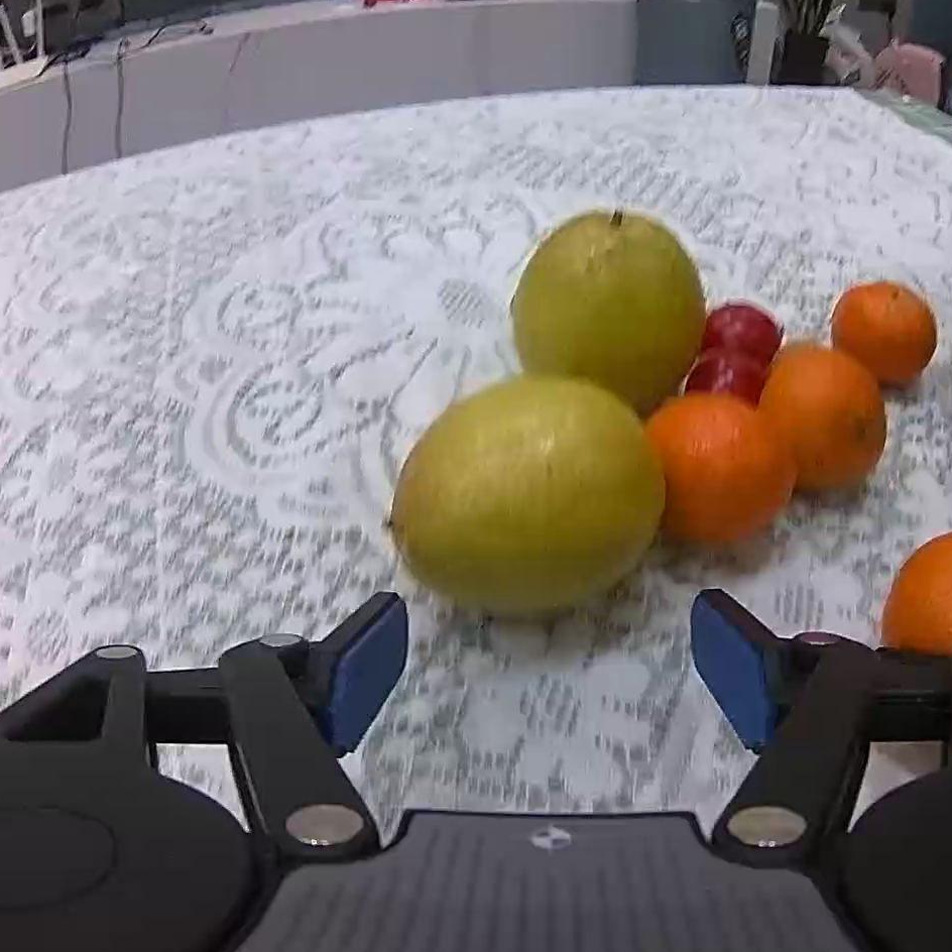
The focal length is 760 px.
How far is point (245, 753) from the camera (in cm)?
7.1
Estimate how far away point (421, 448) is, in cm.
17.6
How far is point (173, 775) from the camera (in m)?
0.15
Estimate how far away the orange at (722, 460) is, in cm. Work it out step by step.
Physical size: about 4.1 cm
Opposite edges: (711, 392), (735, 540)
Apparent size = sqrt((735 - 711)^2 + (540 - 392)^2) = 150 px
Depth = focal length * physical size / apparent size = 760 * 4.1 / 150 = 20.8 cm
